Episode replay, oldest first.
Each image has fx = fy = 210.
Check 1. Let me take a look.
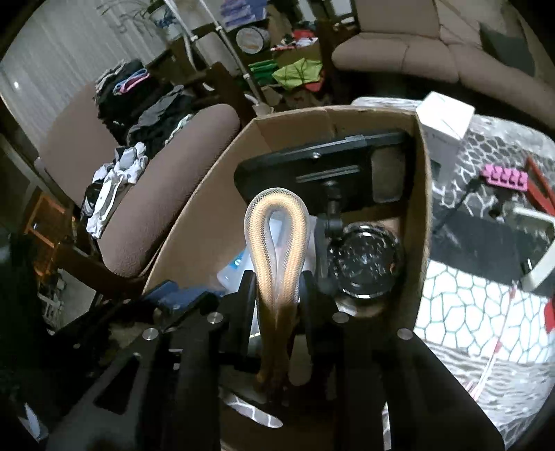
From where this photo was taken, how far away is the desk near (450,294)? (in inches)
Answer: 7.1
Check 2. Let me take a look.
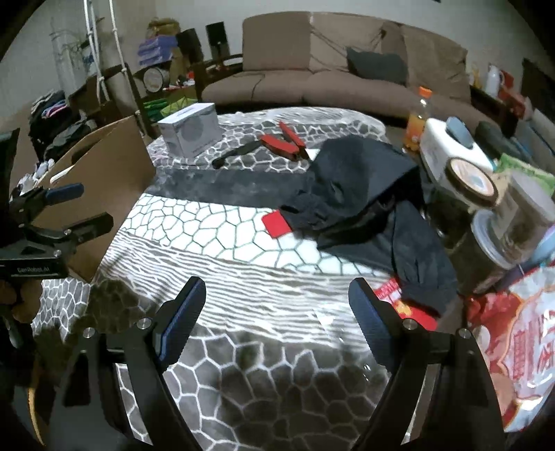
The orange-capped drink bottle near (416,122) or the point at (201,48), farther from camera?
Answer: point at (201,48)
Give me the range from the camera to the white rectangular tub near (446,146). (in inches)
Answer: 10.3
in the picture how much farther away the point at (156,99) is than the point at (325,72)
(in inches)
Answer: 13.9
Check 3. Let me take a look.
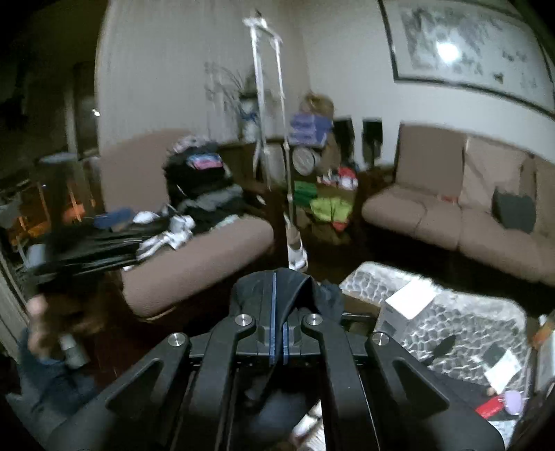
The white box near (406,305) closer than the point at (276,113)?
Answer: Yes
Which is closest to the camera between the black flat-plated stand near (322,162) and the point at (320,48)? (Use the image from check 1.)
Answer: black flat-plated stand near (322,162)
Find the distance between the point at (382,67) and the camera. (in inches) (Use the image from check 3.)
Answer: 52.2
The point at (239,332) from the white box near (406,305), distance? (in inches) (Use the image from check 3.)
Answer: 17.2
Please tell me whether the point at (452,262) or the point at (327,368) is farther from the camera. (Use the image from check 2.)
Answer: point at (452,262)
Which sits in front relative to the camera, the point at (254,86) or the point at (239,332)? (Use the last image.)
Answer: point at (239,332)
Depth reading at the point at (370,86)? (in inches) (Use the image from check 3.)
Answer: 58.6
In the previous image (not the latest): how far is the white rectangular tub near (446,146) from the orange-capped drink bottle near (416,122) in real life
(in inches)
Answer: 5.9
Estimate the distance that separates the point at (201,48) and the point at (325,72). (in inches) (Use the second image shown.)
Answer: 49.5
